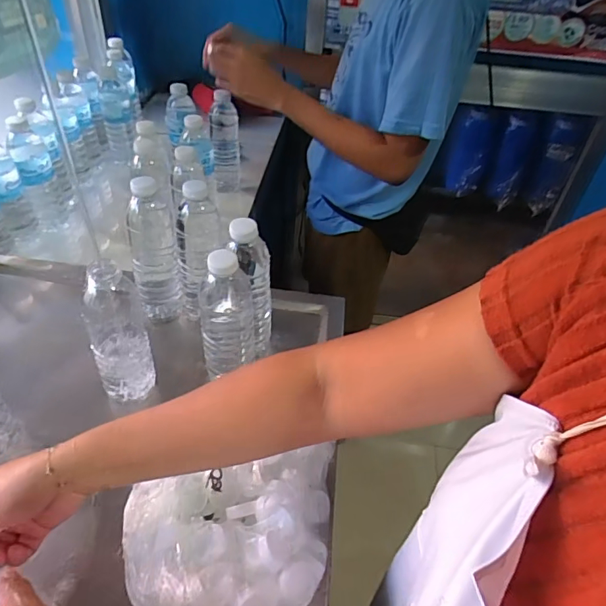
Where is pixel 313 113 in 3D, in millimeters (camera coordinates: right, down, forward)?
(17, -317, 786)

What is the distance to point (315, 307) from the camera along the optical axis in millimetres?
735

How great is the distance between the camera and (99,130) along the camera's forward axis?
3.326 feet

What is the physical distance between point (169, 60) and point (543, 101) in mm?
1063

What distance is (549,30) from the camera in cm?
118.6

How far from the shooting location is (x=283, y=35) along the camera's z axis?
1.271 metres

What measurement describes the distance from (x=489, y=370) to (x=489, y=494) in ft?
0.248

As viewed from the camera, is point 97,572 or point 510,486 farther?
point 97,572

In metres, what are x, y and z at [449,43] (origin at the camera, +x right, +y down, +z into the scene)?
(0.215, -0.381, 0.691)

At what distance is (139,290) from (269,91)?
1.325 feet

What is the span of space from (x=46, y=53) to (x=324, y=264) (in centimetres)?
70.8

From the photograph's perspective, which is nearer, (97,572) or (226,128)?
(97,572)

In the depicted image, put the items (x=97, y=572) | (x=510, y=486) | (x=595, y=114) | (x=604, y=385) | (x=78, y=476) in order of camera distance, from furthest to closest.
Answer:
(x=595, y=114) > (x=97, y=572) > (x=78, y=476) > (x=510, y=486) > (x=604, y=385)

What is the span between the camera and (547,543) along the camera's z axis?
240 millimetres

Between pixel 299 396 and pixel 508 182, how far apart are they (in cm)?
242.2

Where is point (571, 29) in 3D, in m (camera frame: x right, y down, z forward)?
(0.677, -0.689, 1.186)

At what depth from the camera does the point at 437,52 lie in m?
0.691

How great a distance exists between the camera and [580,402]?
24.8 cm

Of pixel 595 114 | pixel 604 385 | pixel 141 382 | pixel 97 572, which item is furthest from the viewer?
pixel 595 114

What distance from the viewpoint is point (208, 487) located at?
18.39 inches

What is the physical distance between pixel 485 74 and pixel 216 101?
2.288 feet

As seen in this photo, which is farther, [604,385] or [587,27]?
[587,27]

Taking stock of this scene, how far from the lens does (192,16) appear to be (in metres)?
1.251
